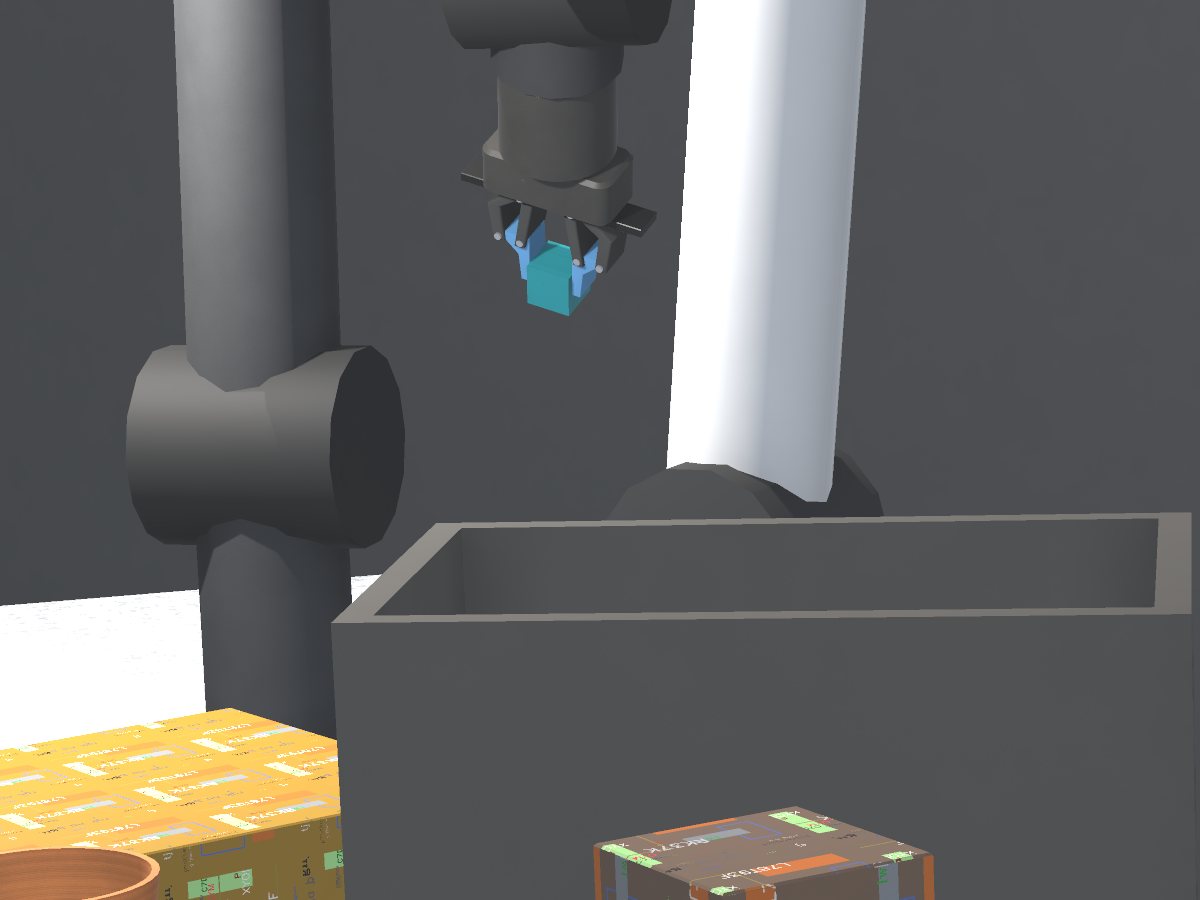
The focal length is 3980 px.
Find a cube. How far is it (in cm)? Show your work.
Position in the image: (552, 279)
Edge pixels: (548, 309), (568, 247)
Size in pixels = sqrt((568 - 548)^2 + (309 - 247)^2) = 65 px
Actual size: about 3.9 cm
Depth = focal length * actual size / size in pixels = 3980 * 3.9 / 65 = 238.8 cm
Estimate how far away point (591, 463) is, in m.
4.940
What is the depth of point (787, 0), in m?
1.862
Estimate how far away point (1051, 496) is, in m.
4.562
